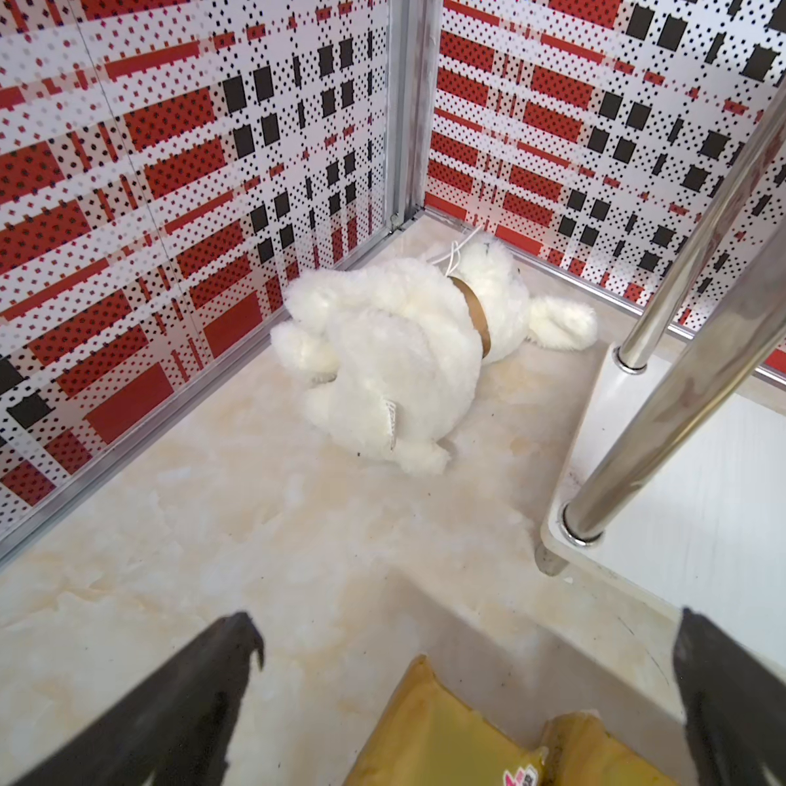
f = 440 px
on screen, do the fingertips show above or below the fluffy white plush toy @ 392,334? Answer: below
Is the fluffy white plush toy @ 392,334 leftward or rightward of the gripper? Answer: left
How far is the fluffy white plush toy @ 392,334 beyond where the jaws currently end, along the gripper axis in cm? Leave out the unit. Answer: 21.4
